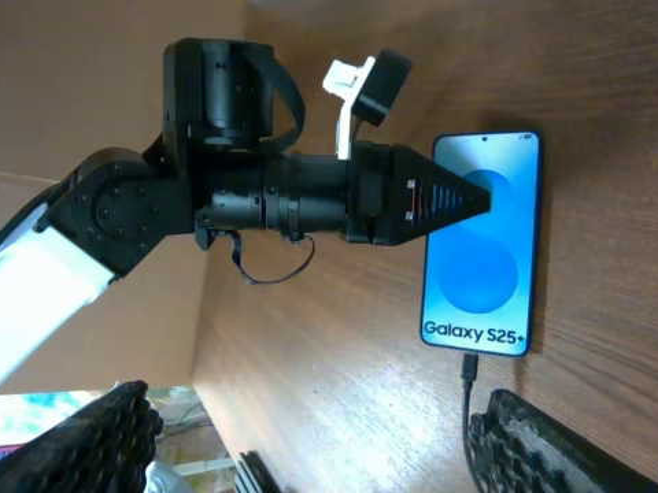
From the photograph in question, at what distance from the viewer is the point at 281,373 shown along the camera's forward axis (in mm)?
607

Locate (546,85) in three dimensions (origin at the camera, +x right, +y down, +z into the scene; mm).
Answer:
(154, -114, 317)

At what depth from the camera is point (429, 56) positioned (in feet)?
1.378

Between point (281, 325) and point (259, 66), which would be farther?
point (281, 325)

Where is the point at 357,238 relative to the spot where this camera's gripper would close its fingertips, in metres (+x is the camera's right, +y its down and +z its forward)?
(0.020, -0.039, 0.190)

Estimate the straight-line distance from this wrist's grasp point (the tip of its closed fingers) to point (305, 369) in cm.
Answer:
47.9

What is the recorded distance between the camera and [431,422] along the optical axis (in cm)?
37.5

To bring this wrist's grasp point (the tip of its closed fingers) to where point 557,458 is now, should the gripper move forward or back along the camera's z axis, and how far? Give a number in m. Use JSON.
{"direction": "back", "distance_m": 0.028}

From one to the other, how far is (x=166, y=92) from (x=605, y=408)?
0.328m

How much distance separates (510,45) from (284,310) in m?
0.418

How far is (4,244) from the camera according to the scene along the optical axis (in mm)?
262

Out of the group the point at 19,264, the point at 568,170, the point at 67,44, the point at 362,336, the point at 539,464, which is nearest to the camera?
the point at 539,464

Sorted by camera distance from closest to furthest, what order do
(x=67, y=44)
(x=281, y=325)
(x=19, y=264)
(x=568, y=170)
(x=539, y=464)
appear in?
(x=539, y=464) < (x=19, y=264) < (x=568, y=170) < (x=281, y=325) < (x=67, y=44)

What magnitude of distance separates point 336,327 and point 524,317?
9.56 inches

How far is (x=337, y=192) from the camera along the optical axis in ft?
0.961

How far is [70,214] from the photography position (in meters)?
0.251

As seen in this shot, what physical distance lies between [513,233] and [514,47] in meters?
0.148

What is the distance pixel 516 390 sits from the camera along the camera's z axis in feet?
1.029

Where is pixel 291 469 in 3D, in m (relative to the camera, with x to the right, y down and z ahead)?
(-0.048, 0.282, 0.561)

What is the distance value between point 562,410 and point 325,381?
0.282 m

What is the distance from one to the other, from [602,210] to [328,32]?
441 mm

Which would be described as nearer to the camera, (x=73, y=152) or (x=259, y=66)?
(x=259, y=66)

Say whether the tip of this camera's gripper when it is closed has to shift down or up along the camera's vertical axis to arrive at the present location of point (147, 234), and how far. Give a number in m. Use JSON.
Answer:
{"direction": "up", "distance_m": 0.042}

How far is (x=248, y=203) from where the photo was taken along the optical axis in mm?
292

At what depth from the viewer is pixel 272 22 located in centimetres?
75.4

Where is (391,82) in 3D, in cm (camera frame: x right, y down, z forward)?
(4.2, -11.0, 30.0)

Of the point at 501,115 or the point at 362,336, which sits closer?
the point at 501,115
